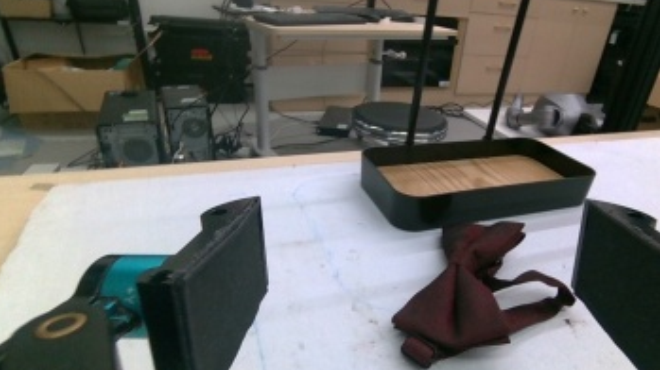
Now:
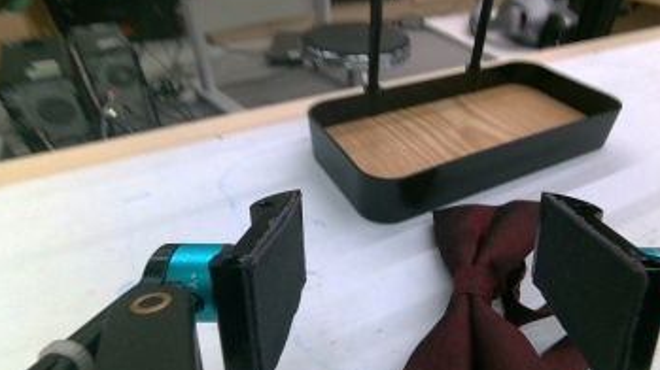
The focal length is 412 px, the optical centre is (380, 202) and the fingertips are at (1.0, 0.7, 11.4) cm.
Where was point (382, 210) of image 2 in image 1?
[406, 221]
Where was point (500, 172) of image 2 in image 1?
[495, 208]
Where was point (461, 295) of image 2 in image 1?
[451, 264]
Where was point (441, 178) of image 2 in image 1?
[450, 203]
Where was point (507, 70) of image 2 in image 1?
[513, 143]
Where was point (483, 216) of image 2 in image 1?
[476, 229]
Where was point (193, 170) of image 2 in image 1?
[275, 184]
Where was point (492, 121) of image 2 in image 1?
[497, 177]
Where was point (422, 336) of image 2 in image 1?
[423, 288]
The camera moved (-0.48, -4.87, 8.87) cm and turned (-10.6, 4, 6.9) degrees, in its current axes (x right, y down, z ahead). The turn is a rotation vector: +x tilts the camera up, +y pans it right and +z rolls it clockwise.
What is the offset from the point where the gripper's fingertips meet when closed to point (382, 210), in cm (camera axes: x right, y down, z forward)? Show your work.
Match in image 1: (406, 221)
Lens distortion: small
Corrected for the turn = (406, 221) rotated by (10.6, -4, -6.9) degrees = (375, 143)
Disparity in y = 143 − 210 = -67 px
Pixels from centre = 143 − 202 = -59 px
Depth = (focal length × move down − pixels from centre × move ahead) ÷ disparity = (412 × (-4.87) − (-59) × 8.87) ÷ (-67) = (-2006.44 − (-523.33)) ÷ (-67) = -1483.11 ÷ (-67) = 22.1 cm
Right of the camera = (x − centre x) × depth ÷ focal length = (382 − 380) × 22.1 ÷ 412 = 0.1 cm
Down from the camera = (y − centre y) × depth ÷ focal length = (210 − 202) × 22.1 ÷ 412 = 0.4 cm
From the fingertips = (right, down, depth) − fingertips = (0.1, 0.4, 22.1) − (1.0, 0.7, 11.4) = (-0.9, -0.3, 10.7) cm
Would the fingertips close on that exact spot? no
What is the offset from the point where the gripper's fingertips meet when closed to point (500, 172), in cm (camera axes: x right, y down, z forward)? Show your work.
Match in image 1: (495, 208)
Lens distortion: small
Corrected for the turn = (495, 208) rotated by (10.6, -4, -6.9) degrees = (462, 120)
Disparity in y = 120 − 172 = -52 px
Pixels from centre = 120 − 202 = -82 px
Depth = (focal length × move down − pixels from centre × move ahead) ÷ disparity = (412 × (-4.87) − (-82) × 8.87) ÷ (-52) = (-2006.44 − (-727.34)) ÷ (-52) = -1279.1 ÷ (-52) = 24.6 cm
Right of the camera = (x − centre x) × depth ÷ focal length = (500 − 380) × 24.6 ÷ 412 = 7.2 cm
Down from the camera = (y − centre y) × depth ÷ focal length = (172 − 202) × 24.6 ÷ 412 = -1.8 cm
From the fingertips = (right, down, depth) − fingertips = (7.2, -1.8, 24.6) − (1.0, 0.7, 11.4) = (6.2, -2.5, 13.2) cm
Would the fingertips close on that exact spot? no
